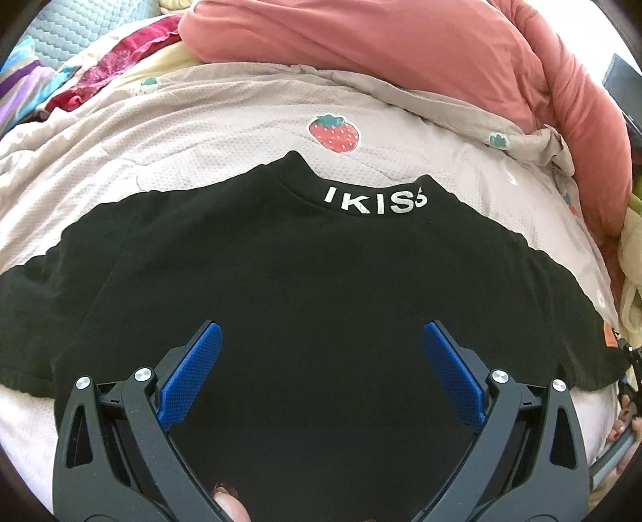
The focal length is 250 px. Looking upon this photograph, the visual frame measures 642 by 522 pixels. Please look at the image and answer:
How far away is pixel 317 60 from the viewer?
0.941 ft

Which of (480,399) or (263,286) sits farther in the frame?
(263,286)

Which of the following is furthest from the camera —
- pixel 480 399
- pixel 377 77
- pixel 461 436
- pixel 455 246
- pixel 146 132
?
pixel 377 77

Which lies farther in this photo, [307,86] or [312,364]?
[307,86]

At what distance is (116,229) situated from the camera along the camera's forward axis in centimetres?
13.7

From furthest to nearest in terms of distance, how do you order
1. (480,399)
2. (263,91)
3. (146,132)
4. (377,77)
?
(377,77) → (263,91) → (146,132) → (480,399)

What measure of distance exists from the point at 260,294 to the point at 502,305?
0.185m

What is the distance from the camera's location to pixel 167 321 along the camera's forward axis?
0.391ft

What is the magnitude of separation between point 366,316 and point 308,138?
189mm

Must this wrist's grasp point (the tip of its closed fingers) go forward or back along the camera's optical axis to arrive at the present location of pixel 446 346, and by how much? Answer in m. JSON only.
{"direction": "back", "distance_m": 0.045}

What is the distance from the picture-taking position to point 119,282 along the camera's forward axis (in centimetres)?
12.0

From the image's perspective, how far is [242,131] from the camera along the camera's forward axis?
0.229 metres

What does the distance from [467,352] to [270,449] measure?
104 mm

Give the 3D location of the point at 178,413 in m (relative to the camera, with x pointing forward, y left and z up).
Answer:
(0.063, 0.050, -0.055)

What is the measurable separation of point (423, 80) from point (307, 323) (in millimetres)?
360

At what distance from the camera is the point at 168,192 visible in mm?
166

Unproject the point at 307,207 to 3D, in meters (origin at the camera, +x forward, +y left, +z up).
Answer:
(0.179, 0.009, 0.036)

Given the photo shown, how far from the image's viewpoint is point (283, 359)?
0.411 ft

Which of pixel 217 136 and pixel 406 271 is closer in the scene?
pixel 406 271

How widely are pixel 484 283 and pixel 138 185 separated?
316mm

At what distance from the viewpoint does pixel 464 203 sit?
20.8 cm

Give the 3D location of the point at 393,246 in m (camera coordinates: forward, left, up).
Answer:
(0.174, -0.053, 0.007)

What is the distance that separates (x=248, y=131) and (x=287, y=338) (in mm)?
212

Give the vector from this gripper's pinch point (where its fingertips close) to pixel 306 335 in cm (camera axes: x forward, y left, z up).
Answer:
(0.4, 0.7, -1.0)

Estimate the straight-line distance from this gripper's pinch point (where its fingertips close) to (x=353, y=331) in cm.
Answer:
2.4

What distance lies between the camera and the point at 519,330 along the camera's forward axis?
148 mm

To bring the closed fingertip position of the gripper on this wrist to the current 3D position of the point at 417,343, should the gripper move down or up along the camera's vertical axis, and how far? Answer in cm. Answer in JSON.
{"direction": "down", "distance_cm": 2.0}
